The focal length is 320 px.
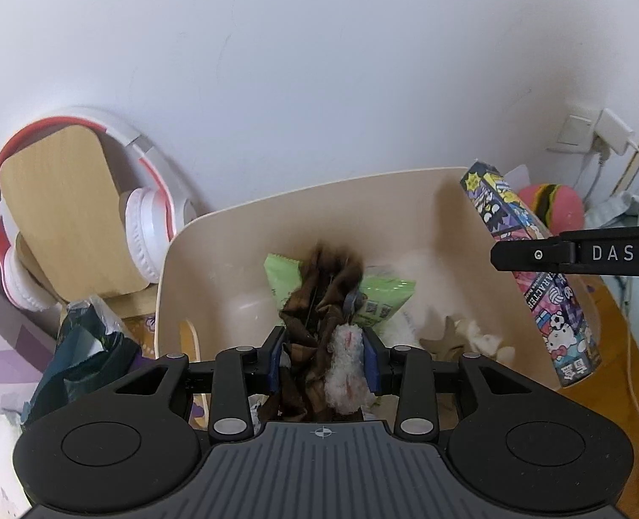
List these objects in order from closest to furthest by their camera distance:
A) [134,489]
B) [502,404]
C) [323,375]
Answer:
1. [134,489]
2. [502,404]
3. [323,375]

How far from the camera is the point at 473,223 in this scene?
0.895ft

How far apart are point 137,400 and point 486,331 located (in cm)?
29.2

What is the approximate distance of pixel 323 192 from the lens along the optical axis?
0.804ft

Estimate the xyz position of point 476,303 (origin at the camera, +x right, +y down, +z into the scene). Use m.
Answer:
(0.155, 0.043, 0.282)

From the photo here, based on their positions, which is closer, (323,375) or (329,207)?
(323,375)

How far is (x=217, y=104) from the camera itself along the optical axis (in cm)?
24.0

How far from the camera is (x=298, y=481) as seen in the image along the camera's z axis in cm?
4.6

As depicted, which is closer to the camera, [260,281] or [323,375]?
[323,375]

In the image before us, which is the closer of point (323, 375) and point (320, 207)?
point (323, 375)

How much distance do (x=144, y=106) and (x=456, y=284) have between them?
340 millimetres

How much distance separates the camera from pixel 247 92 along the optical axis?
24.0 cm

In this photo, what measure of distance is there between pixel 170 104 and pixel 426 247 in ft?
0.94

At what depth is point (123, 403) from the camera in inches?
2.46

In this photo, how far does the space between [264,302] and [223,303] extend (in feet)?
0.13

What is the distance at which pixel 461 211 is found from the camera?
27.7 centimetres

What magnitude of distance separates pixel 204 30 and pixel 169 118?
0.08 m

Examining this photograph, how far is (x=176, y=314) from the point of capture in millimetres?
229

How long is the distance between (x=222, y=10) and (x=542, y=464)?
301 millimetres

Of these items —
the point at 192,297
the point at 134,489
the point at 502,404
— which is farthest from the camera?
the point at 192,297

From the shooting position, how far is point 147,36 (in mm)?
174

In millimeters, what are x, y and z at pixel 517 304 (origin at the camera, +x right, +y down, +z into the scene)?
(180, 40, 244)

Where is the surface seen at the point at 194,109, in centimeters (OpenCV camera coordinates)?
(-10.9, -13.1, 23.7)
